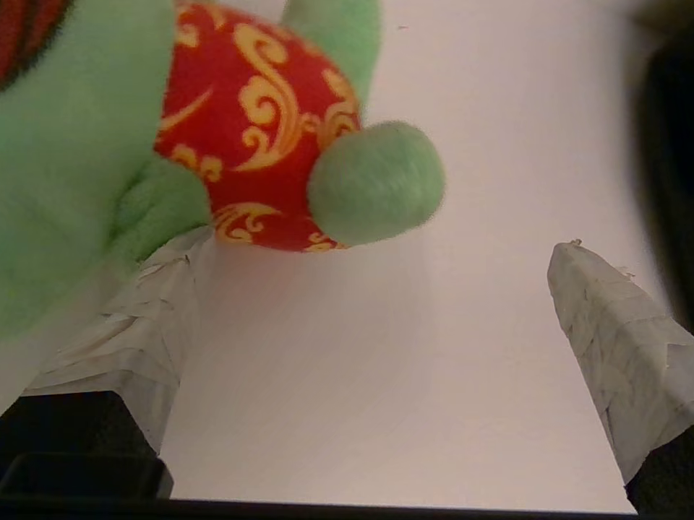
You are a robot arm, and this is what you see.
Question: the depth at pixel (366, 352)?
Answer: 0.200m

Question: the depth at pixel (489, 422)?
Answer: 0.217m

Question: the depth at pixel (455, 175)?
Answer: 0.264m

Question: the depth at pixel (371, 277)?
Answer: 0.214m

